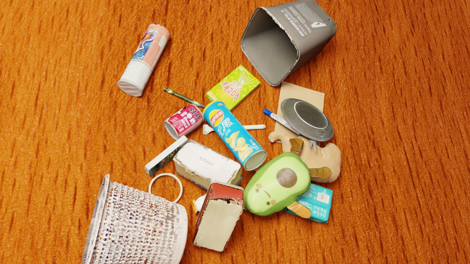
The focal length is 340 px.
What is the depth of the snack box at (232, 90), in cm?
102.0
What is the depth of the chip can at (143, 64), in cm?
96.4
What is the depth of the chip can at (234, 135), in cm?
89.2
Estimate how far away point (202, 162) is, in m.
0.831
